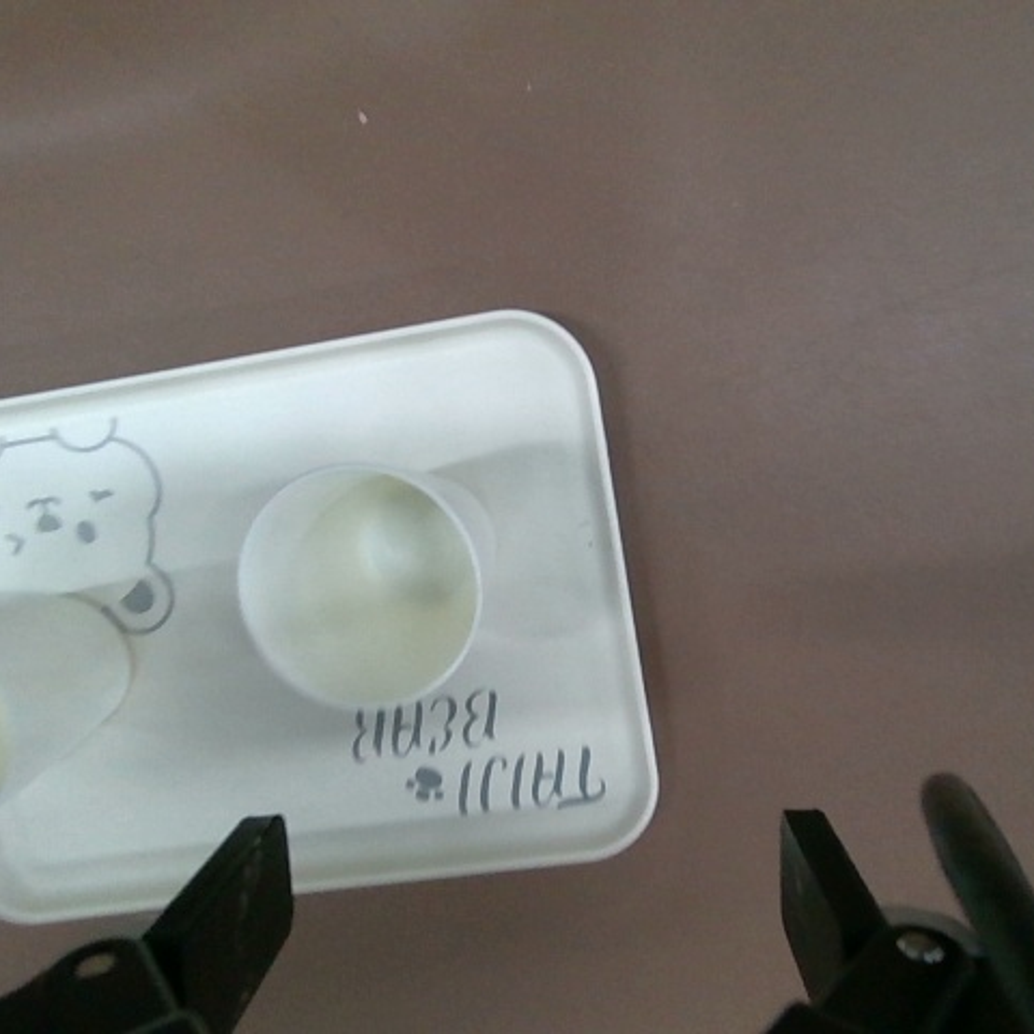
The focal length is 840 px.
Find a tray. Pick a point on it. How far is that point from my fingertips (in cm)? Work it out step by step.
Where the fingertips would meet: pixel (533, 824), depth: about 16.4 cm
Tray: pixel (524, 765), depth: about 34.5 cm
Forward = object depth - fingertip depth = 34.5 - 16.4 = 18.1 cm
Right of the fingertips: about -1.6 cm
Down from the fingertips: about 4.2 cm
Distance = sqrt(forward^2 + right^2 + down^2) = sqrt(18.1^2 + (-1.6)^2 + 4.2^2) = 18.6 cm
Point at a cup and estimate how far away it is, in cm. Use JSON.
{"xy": [360, 561], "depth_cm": 33.9}
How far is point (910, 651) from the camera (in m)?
0.331
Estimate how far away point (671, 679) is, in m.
0.339
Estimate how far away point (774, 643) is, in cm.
33.4
